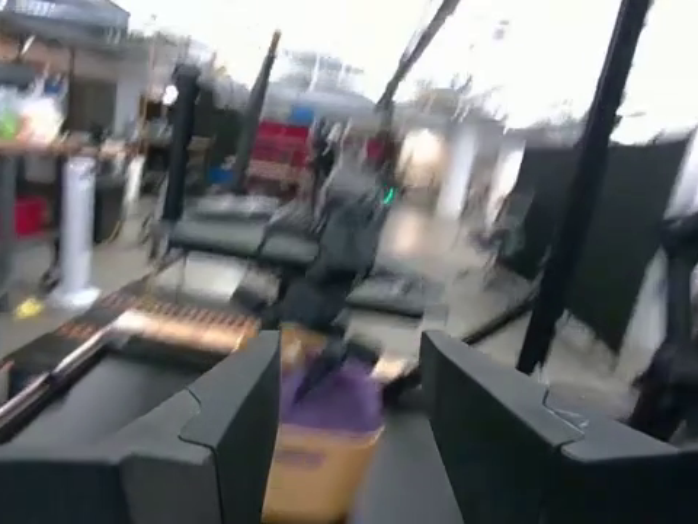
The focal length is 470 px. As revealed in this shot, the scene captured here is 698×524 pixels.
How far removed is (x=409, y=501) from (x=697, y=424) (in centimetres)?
60.0

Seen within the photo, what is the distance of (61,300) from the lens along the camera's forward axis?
9.885 feet

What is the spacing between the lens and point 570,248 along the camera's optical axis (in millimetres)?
763

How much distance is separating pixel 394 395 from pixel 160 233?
735 mm

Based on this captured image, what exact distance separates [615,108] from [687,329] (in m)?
0.40

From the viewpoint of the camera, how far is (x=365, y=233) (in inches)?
20.40

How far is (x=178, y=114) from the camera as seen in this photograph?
3.738 feet

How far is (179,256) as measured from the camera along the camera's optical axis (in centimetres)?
121.3

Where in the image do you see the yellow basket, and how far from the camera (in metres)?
(309, 469), 0.490 metres

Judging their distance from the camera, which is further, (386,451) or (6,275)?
(6,275)

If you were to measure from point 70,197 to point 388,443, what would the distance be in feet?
10.00

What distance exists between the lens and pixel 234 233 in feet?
4.11

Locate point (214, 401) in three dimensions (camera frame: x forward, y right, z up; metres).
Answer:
(0.068, -0.020, -0.021)

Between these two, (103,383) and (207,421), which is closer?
(207,421)

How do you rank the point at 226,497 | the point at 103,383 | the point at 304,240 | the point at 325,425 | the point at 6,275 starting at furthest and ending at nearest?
the point at 6,275 → the point at 304,240 → the point at 103,383 → the point at 325,425 → the point at 226,497

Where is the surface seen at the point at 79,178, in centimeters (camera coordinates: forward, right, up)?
(298.1, -179.6, 55.8)

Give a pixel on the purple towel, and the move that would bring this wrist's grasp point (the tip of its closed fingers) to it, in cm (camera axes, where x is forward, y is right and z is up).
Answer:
[338,393], offset (46.1, -1.5, -13.9)

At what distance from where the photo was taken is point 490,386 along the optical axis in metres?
0.08

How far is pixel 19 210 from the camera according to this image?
291.1 centimetres
